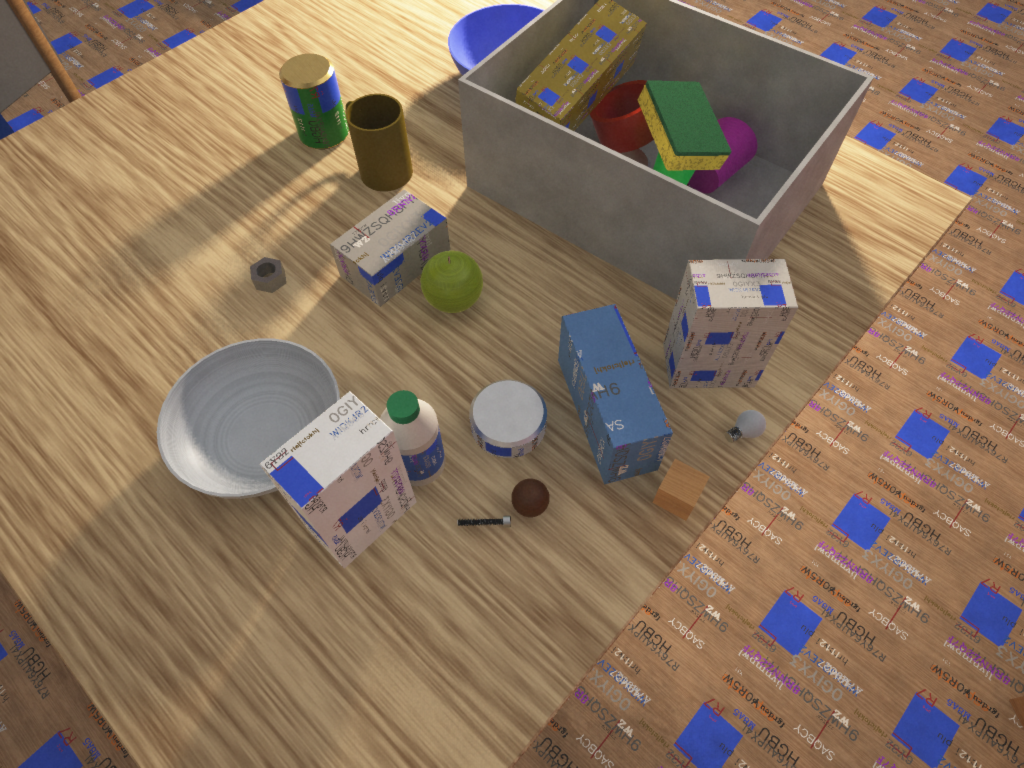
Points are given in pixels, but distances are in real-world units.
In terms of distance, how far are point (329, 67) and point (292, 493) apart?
651 mm

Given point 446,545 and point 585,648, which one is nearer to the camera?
point 585,648

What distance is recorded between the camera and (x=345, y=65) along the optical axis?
1146 mm

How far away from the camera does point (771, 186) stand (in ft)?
3.249

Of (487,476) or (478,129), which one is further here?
(478,129)

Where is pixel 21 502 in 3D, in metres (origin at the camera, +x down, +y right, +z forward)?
(0.127, -0.526, 0.759)

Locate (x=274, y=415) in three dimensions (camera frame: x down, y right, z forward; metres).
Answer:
(0.036, -0.271, 0.807)

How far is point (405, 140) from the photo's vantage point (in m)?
0.957

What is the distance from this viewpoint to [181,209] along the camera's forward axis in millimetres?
982

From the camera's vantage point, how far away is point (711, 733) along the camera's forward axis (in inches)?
53.92

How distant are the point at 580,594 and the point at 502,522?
10.6 centimetres

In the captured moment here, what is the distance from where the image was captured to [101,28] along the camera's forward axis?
259.0 cm

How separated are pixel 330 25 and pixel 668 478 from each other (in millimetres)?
973

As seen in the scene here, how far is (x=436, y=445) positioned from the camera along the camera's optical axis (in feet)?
2.355

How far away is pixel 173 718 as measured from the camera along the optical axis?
648 mm

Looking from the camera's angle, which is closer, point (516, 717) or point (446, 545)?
point (516, 717)

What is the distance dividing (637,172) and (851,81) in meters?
0.319
